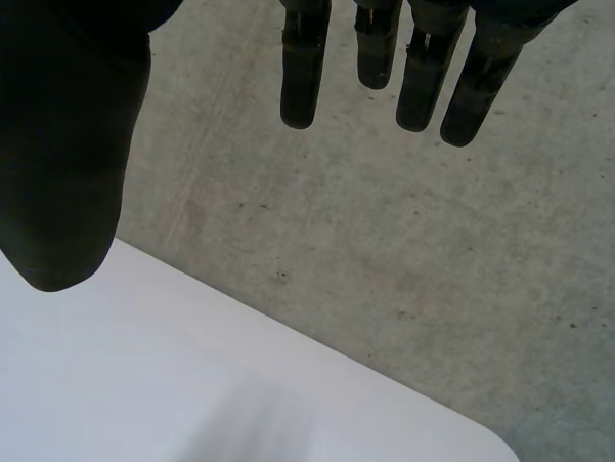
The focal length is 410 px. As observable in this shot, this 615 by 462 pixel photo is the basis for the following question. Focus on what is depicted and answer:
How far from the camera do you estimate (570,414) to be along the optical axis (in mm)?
631

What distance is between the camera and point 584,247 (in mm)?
593

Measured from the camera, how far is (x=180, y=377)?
0.477m

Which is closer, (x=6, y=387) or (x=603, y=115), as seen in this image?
(x=6, y=387)

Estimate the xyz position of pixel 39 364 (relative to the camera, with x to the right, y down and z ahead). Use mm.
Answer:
(-277, 137, 406)

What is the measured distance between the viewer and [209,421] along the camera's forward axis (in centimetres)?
44.4

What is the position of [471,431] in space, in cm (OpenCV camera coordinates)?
(25.3, 31.0, 62.6)

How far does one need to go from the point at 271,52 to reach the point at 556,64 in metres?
0.409

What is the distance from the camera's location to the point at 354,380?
61.7 centimetres

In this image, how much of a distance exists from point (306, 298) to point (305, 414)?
0.199 metres

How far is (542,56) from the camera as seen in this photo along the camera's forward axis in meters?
0.565

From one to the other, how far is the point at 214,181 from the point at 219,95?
13.9 cm

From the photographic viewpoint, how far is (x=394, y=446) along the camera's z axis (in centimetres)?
53.0

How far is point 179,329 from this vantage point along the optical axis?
0.550 m

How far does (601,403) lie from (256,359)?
527 mm

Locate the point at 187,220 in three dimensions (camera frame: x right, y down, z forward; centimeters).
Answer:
(-20.4, -1.8, 68.4)

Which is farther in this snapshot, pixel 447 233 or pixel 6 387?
pixel 447 233

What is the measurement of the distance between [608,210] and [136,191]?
735 mm

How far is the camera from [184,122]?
66.0cm

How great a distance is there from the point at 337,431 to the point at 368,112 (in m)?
0.449
